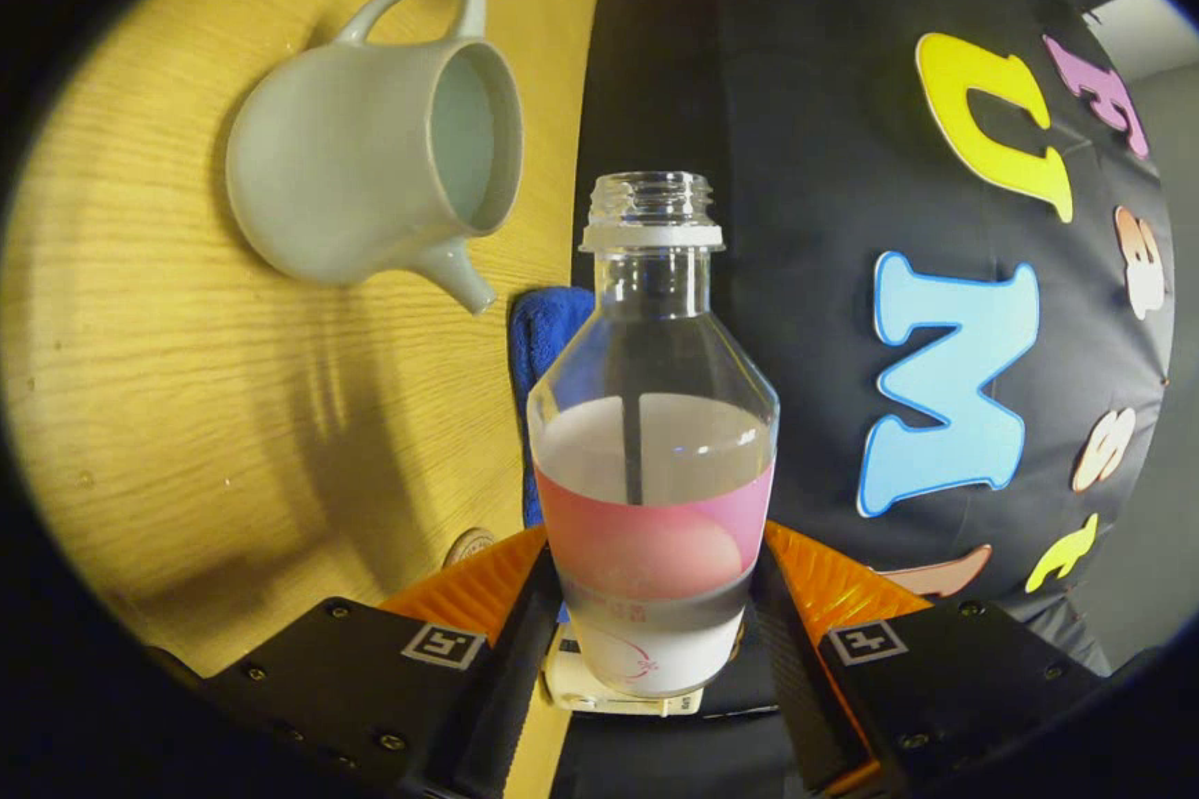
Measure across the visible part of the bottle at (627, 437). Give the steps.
Real size ≈ 5.2 cm
Endpoints: (533, 455), (779, 409)
Size in the image = √((779 - 533)² + (455 - 409)²) = 250 px
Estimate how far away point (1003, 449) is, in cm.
47.7
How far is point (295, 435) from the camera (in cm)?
12.9
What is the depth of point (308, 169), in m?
0.08
